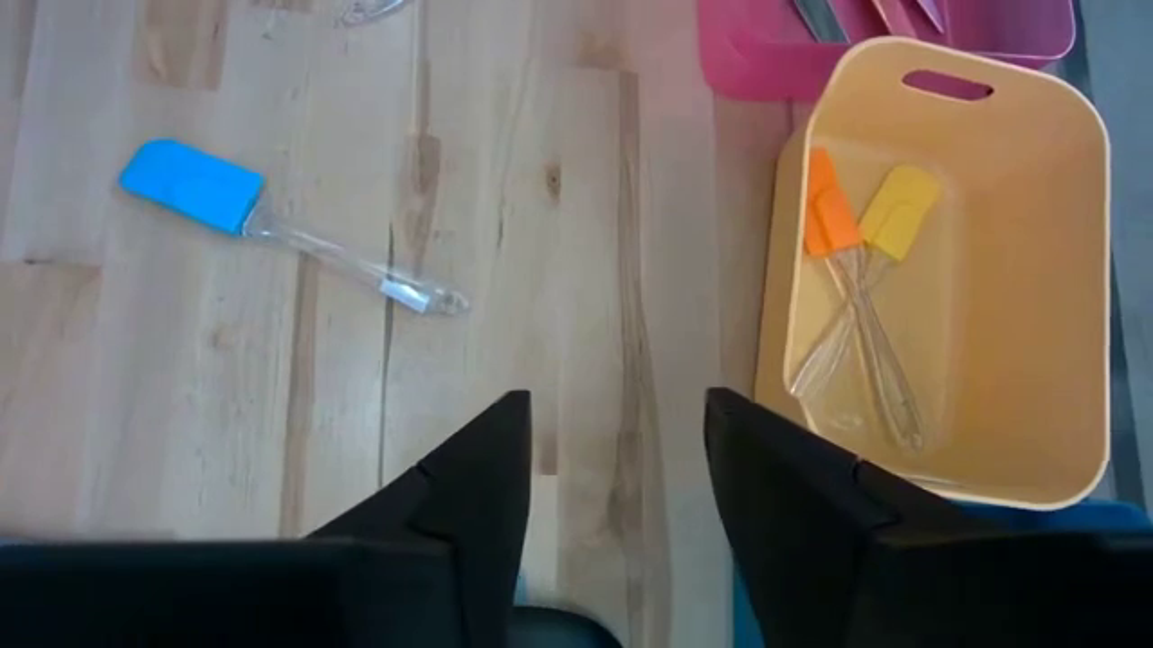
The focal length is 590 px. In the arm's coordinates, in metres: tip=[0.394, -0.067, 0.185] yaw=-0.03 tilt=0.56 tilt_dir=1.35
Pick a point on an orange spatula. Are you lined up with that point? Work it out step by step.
Orange spatula: at (824, 227)
Where the gripper would land: (549, 428)
Error right in the picture ~ 0.152 m
Error up in the picture ~ 0.112 m
Picture right, in the arm's axes = (cos(yaw), sin(yaw)) = (cos(-0.03), sin(-0.03)) = (1.000, -0.030)
Picture up, in the arm's axes = (-sin(yaw), cos(yaw)) = (0.030, 1.000)
Move = error right * picture right + error up * picture up = 0.152 * (1.000, -0.030) + 0.112 * (0.030, 1.000) = (0.155, 0.107) m
New position = tip + move = (0.394, -0.067) + (0.155, 0.107) = (0.549, 0.040) m
Length of the move = sqrt(0.155**2 + 0.107**2) = 0.188 m
Lined up (within 0.02 m)? 0.188 >= 0.02, so no
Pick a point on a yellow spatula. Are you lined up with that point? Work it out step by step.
Yellow spatula: at (896, 213)
Where the gripper would land: (549, 428)
Error right in the picture ~ 0.197 m
Error up in the picture ~ 0.123 m
Picture right, in the arm's axes = (cos(yaw), sin(yaw)) = (cos(-0.03), sin(-0.03)) = (1.000, -0.030)
Picture up, in the arm's axes = (-sin(yaw), cos(yaw)) = (0.030, 1.000)
Move = error right * picture right + error up * picture up = 0.197 * (1.000, -0.030) + 0.123 * (0.030, 1.000) = (0.201, 0.117) m
New position = tip + move = (0.394, -0.067) + (0.201, 0.117) = (0.595, 0.050) m
Length of the move = sqrt(0.201**2 + 0.117**2) = 0.233 m
Lined up (within 0.02 m)? 0.233 >= 0.02, so no
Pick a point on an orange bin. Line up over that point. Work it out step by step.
Orange bin: at (1065, 270)
Where the gripper would land: (549, 428)
Error right in the picture ~ 0.247 m
Error up in the picture ~ 0.076 m
Picture right, in the arm's axes = (cos(yaw), sin(yaw)) = (cos(-0.03), sin(-0.03)) = (1.000, -0.030)
Picture up, in the arm's axes = (-sin(yaw), cos(yaw)) = (0.030, 1.000)
Move = error right * picture right + error up * picture up = 0.247 * (1.000, -0.030) + 0.076 * (0.030, 1.000) = (0.249, 0.069) m
New position = tip + move = (0.394, -0.067) + (0.249, 0.069) = (0.643, 0.002) m
Length of the move = sqrt(0.249**2 + 0.069**2) = 0.258 m
Lined up to begin with (within 0.02 m)? 0.258 >= 0.02, so no
